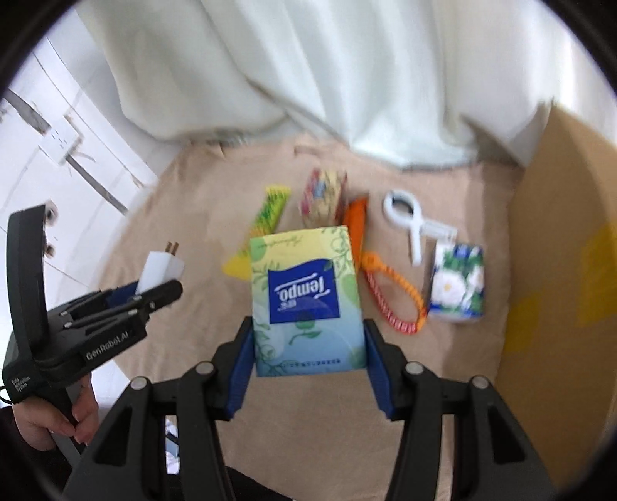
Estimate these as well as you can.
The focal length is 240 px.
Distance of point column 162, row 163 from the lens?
Point column 162, row 163 sits about 418 mm away.
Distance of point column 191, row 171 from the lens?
Point column 191, row 171 sits about 412 mm away.
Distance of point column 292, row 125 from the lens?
Point column 292, row 125 sits about 335 mm away.
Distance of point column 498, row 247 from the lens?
Point column 498, row 247 sits about 199 mm away.
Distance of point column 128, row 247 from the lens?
Point column 128, row 247 sits about 372 mm away.
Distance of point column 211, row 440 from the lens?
Point column 211, row 440 sits about 45 mm away.
